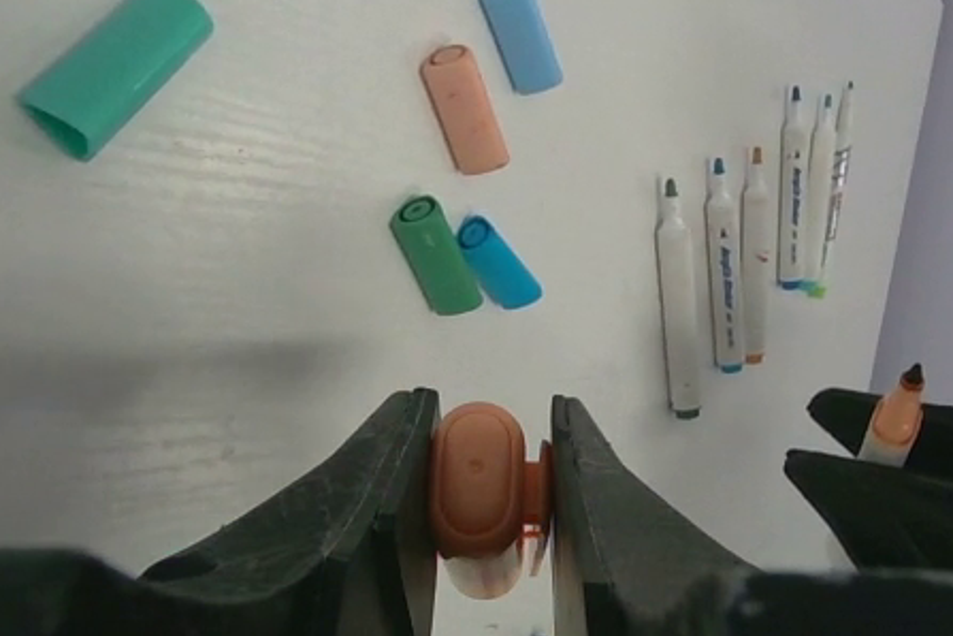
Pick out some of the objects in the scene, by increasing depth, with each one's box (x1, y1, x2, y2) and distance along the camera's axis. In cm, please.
green marker cap: [390, 196, 482, 316]; 19.3 cm
blue marker cap: [458, 216, 544, 309]; 22.0 cm

